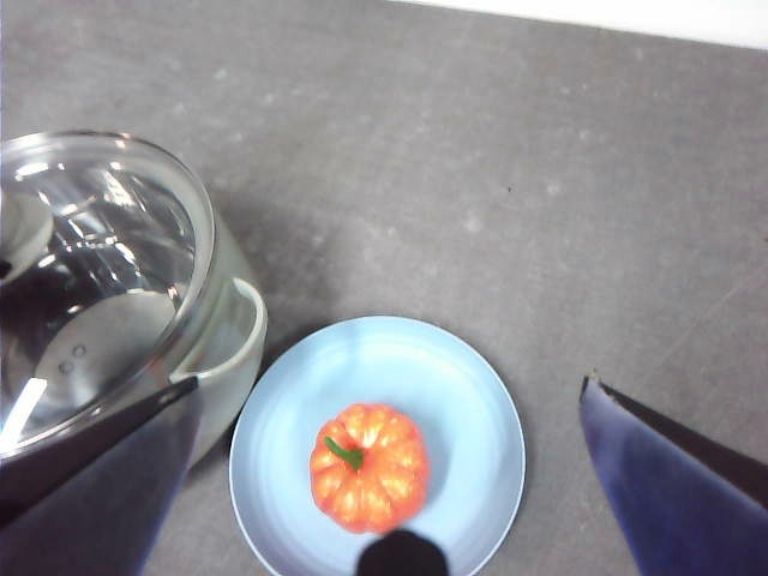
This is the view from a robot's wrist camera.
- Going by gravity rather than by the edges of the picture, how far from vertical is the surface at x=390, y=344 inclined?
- 52 degrees.
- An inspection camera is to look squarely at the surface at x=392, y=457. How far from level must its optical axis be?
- 87 degrees.
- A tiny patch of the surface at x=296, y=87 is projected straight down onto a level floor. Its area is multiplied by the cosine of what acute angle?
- 0 degrees.
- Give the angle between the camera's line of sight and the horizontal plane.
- 57 degrees.
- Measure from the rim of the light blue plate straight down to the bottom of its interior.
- 0.022 m.
